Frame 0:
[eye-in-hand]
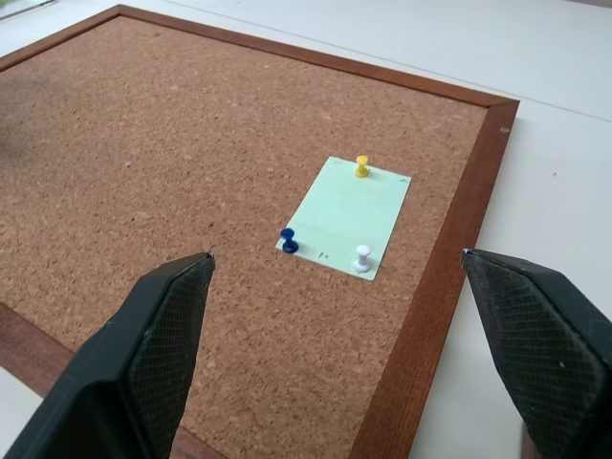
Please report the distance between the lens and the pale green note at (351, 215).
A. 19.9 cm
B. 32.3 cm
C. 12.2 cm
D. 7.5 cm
A
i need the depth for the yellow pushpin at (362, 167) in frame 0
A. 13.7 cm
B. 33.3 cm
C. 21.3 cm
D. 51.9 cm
C
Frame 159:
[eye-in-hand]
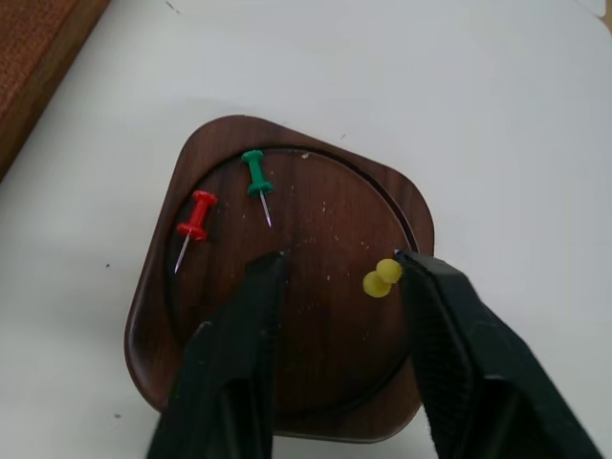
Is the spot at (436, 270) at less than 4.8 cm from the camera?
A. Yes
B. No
B
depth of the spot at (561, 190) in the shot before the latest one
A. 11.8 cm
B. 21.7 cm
B
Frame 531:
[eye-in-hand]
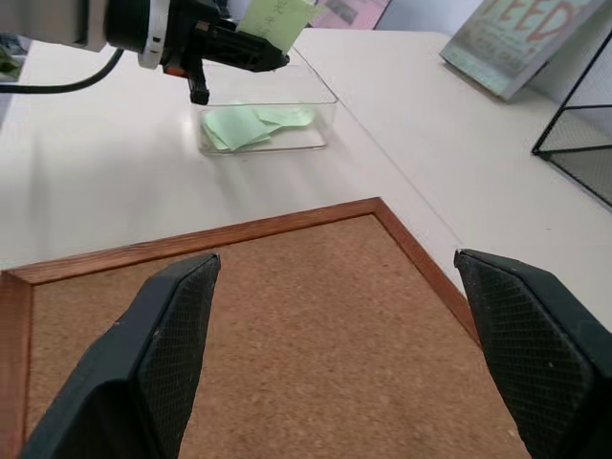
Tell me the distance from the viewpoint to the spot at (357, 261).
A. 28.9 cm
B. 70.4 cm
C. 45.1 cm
A
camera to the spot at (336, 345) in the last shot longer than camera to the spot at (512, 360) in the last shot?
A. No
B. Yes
B
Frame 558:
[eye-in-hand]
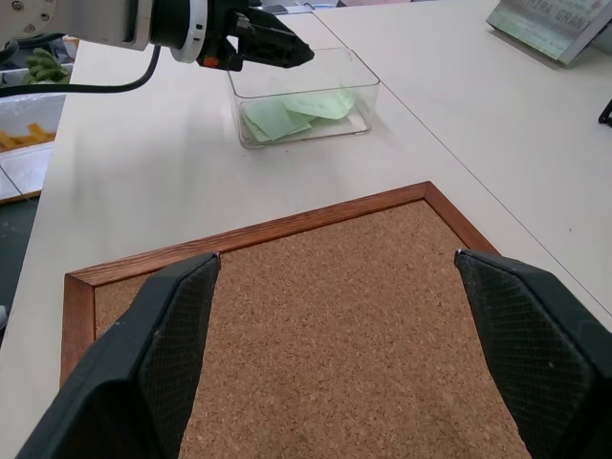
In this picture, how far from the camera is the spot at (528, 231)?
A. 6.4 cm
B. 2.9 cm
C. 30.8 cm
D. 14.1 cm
C
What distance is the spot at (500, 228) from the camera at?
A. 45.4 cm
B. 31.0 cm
B
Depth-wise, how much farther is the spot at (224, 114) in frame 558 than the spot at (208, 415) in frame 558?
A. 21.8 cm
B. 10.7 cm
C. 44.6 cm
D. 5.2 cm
A
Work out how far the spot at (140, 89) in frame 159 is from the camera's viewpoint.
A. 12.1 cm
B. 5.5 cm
A
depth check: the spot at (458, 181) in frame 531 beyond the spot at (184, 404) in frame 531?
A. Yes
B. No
A
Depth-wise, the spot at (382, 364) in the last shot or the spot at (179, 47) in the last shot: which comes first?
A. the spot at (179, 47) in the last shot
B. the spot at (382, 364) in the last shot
B
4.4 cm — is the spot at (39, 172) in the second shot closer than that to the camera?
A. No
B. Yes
A
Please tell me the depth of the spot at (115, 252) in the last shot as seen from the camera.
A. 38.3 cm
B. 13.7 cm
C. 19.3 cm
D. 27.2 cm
D
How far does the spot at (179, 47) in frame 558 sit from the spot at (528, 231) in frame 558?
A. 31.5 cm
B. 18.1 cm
A
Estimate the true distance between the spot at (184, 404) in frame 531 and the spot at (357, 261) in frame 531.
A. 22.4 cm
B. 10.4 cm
A
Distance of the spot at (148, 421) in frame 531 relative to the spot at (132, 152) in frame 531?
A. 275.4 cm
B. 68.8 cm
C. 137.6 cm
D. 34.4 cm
D
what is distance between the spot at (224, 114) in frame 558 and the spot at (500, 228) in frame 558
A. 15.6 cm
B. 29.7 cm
B
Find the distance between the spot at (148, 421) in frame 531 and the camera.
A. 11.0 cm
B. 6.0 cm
B
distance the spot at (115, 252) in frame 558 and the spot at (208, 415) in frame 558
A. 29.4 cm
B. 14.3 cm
B
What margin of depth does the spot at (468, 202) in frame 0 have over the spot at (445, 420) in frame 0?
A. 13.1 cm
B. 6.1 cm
B
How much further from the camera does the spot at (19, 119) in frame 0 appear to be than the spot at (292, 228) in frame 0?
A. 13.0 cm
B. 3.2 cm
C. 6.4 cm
C
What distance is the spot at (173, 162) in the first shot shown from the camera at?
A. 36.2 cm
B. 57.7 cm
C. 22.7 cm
C
